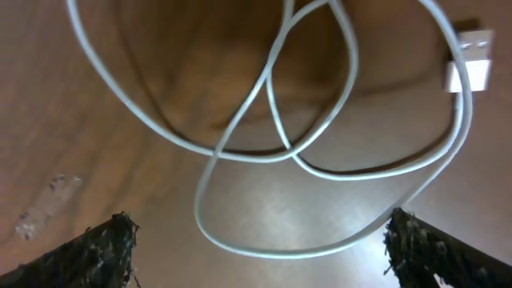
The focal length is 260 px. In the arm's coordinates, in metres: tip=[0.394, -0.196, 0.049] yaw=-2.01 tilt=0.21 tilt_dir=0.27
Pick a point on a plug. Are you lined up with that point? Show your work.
Plug: pixel (475, 39)
Going straight down, the gripper lands at: (268, 175)
Offset right in the picture ≈ 0.093 m
Offset up in the picture ≈ 0.072 m
Picture right, in the arm's axes = (cos(yaw), sin(yaw)) = (cos(-2.01), sin(-2.01)) = (-0.425, -0.905)
Picture up, in the arm's axes = (-sin(yaw), cos(yaw)) = (0.905, -0.425)
Move = offset right × picture right + offset up × picture up = 0.093 × (-0.425, -0.905) + 0.072 × (0.905, -0.425) = (0.026, -0.115) m
New position = tip + move = (0.394, -0.196) + (0.026, -0.115) = (0.420, -0.311) m
Length of the move = √(0.026² + (-0.115)²) = 0.118 m
Lined up (within 0.02 m)? 0.118 ≥ 0.02, so no
